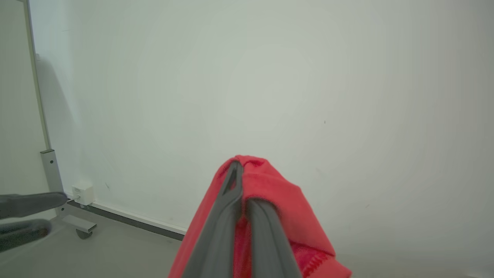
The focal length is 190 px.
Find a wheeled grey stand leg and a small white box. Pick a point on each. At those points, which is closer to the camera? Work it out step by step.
Wheeled grey stand leg: at (76, 226), depth ~ 76.3 cm
Small white box: at (82, 193), depth ~ 86.7 cm
Comparison: 76.3 < 86.7
Closer: wheeled grey stand leg
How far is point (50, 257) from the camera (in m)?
0.68
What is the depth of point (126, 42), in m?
0.65
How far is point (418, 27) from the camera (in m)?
0.43
